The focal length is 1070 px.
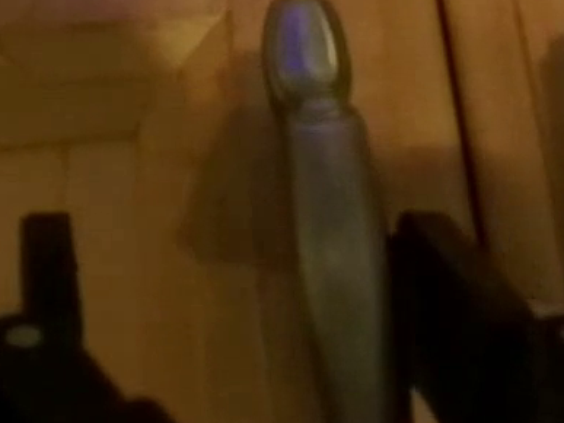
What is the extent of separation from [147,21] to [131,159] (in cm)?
2.7

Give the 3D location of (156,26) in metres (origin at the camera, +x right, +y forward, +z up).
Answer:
(-0.024, 0.206, 0.036)

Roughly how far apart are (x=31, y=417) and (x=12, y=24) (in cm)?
12.2

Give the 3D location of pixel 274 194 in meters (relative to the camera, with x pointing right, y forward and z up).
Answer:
(-0.002, 0.193, 0.003)

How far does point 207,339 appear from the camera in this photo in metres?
0.187

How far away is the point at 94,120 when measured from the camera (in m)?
0.207

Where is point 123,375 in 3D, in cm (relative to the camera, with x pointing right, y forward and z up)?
(-2.8, 18.8, -2.9)

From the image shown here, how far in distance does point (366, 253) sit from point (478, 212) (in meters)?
0.033

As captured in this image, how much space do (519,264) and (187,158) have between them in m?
0.060

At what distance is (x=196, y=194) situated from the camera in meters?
0.196

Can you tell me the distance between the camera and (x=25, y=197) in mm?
203

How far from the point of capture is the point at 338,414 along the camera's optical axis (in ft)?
0.534

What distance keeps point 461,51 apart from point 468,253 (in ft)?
0.183

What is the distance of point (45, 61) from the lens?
0.205 meters

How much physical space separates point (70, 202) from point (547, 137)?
85 millimetres

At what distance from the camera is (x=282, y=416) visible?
181mm

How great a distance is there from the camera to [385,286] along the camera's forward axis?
17.1cm

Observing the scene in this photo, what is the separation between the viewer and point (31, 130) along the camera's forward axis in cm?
20.7
